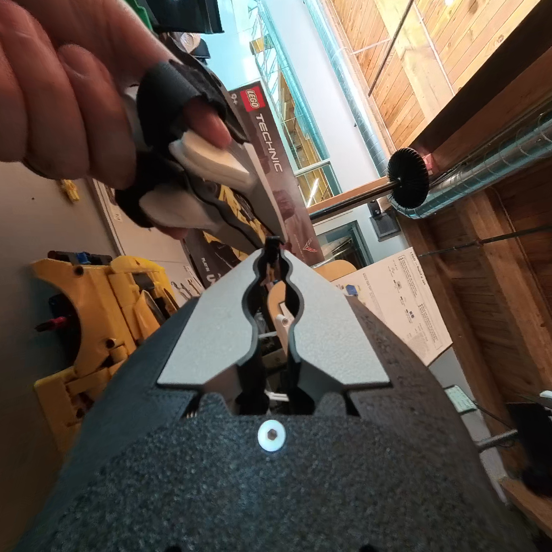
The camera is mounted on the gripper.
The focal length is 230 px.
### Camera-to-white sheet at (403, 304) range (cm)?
~58 centimeters.

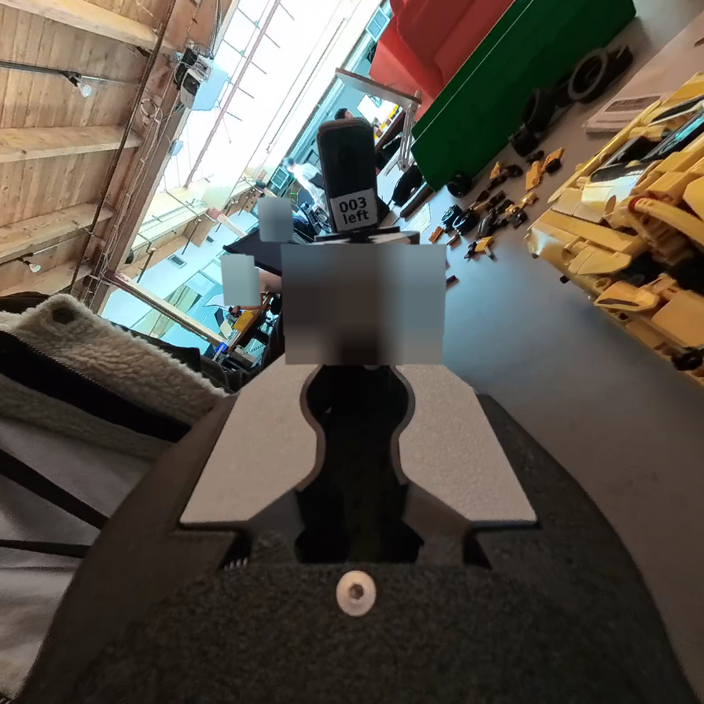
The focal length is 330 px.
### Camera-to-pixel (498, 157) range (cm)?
~49 centimeters.

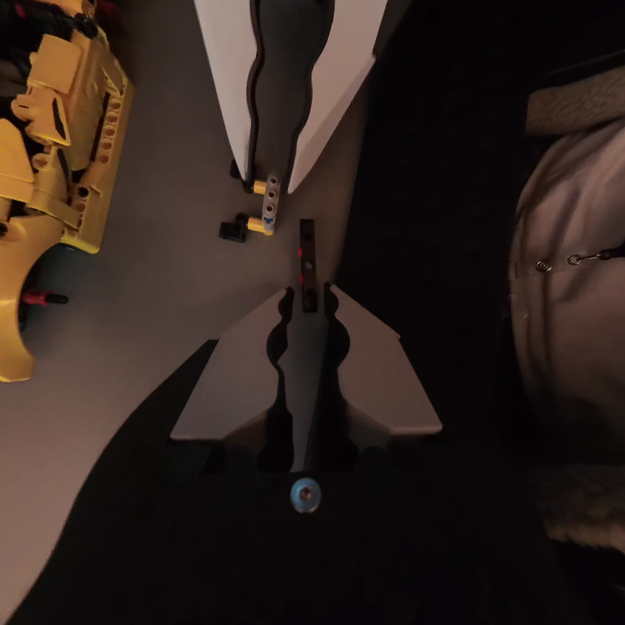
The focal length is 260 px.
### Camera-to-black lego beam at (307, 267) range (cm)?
~15 centimeters.

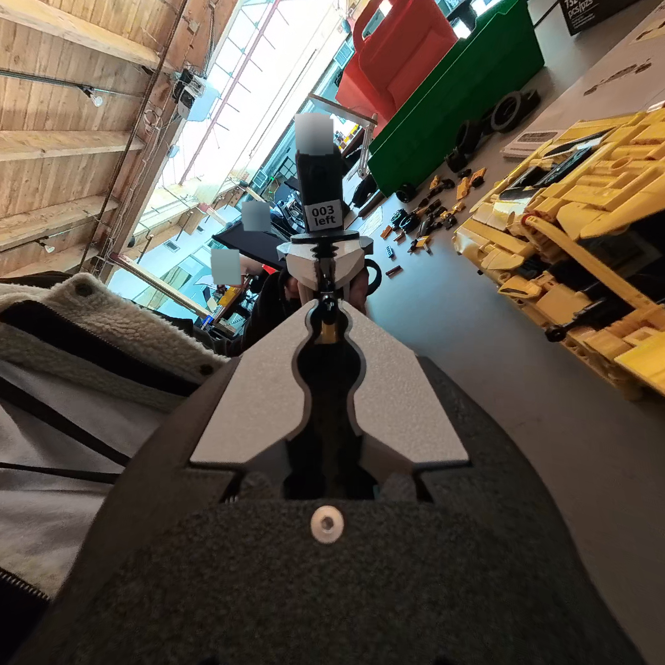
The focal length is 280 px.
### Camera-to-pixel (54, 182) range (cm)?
~378 centimeters.

